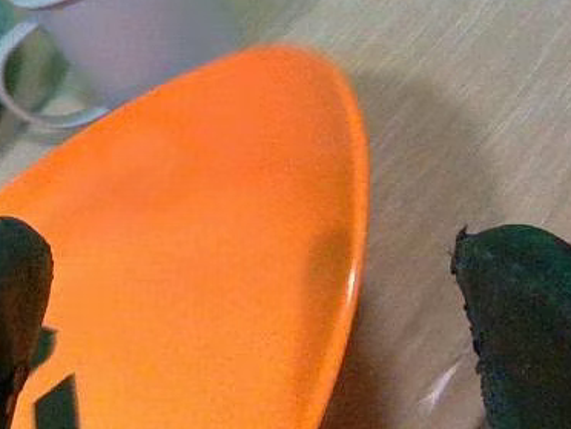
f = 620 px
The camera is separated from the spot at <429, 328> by 17.6 centimeters.
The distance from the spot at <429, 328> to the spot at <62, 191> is 16.0 centimeters.
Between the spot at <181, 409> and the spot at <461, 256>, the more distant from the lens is the spot at <181, 409>.
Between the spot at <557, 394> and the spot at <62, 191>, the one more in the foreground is the spot at <557, 394>.
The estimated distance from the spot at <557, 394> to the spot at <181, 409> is 12.2 centimeters.
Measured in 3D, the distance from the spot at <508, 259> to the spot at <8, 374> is 6.7 centimeters.
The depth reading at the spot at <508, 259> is 8.7 centimeters.
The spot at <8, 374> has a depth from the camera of 7.7 centimeters.
